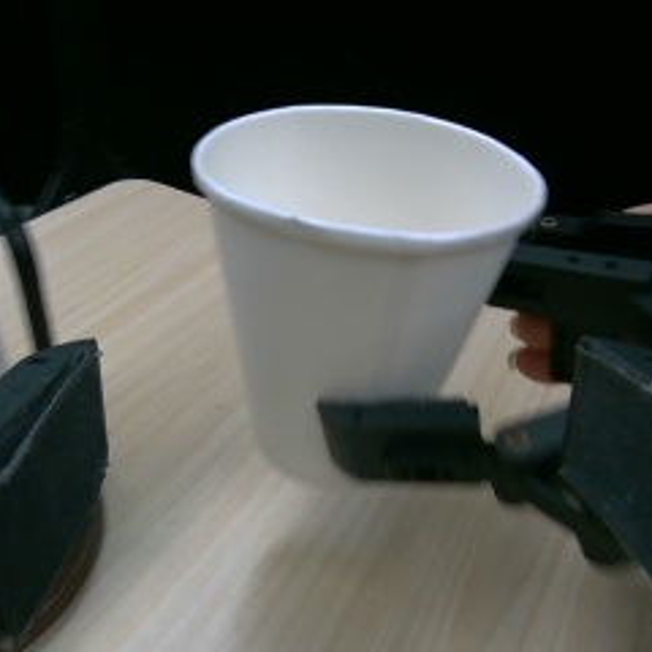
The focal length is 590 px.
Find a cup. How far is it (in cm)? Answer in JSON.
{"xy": [376, 205], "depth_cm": 17.9}
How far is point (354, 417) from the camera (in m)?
0.141
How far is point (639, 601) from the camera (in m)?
0.213
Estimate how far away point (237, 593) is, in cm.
20.5
